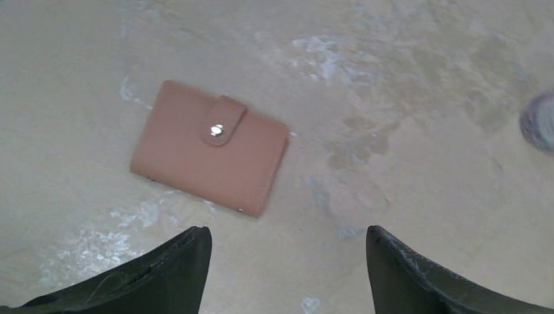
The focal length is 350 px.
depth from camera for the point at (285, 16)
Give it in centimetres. 30.7
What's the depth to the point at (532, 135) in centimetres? 31.3
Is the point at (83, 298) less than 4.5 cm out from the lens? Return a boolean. False
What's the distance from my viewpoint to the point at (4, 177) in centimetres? 27.9
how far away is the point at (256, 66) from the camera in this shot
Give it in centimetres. 30.2
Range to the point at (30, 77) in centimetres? 28.5
